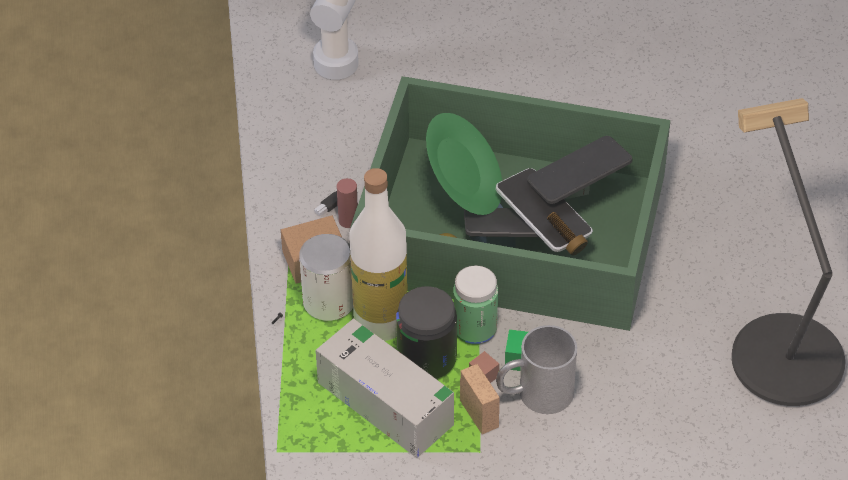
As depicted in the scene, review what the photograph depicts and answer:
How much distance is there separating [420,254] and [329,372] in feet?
0.71

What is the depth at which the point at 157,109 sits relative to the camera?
4.46m

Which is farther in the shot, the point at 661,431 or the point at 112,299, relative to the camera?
the point at 112,299

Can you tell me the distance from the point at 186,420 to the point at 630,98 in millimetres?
1102

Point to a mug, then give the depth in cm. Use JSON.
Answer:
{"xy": [544, 370], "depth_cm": 289.4}

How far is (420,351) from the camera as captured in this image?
295.2 cm

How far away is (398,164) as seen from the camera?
3245 millimetres

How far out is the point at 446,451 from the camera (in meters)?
2.93

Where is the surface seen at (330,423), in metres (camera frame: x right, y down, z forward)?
(-0.127, 0.249, 2.961)

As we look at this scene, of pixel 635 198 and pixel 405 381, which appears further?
pixel 635 198

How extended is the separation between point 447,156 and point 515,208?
4.86 inches

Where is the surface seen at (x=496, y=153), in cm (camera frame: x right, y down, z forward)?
(10.9, -13.0, 327.5)

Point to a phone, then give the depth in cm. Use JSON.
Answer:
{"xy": [579, 169], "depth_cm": 312.0}

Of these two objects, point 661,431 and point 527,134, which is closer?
point 661,431

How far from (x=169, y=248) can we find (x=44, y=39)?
2.141 feet

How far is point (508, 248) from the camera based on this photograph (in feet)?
9.85

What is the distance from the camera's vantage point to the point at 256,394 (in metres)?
3.99

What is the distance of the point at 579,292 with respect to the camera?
3.02 meters

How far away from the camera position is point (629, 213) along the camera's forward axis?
319.6cm
